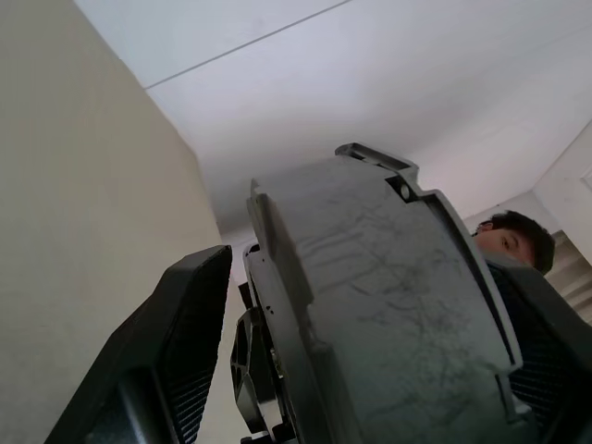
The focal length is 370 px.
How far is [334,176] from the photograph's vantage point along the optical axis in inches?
3.41

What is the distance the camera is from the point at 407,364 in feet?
0.214

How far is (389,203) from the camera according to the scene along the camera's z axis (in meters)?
0.082

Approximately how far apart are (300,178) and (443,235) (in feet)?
0.113

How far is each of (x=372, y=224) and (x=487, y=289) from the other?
0.027m

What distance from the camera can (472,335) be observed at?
0.068 m

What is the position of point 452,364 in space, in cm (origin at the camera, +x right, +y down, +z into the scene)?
(2.9, 2.6, 6.5)

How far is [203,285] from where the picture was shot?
83 millimetres

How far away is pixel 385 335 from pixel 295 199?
0.111 ft

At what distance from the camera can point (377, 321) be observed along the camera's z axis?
6.8cm

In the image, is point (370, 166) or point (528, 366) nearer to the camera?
point (528, 366)

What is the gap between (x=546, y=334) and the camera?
0.064 meters

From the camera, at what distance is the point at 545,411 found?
6.5cm

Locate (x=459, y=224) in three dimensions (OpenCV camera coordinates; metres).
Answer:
(0.036, 0.000, 0.078)

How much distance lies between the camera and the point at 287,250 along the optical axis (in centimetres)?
7.6

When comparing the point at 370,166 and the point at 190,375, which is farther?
the point at 370,166

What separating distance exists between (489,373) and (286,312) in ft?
0.131

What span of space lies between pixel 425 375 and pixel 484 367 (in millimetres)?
11

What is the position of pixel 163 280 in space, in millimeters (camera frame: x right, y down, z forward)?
(-28, 12, 76)

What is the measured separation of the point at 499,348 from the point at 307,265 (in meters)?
0.041

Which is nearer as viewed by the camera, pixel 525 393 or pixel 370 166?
pixel 525 393
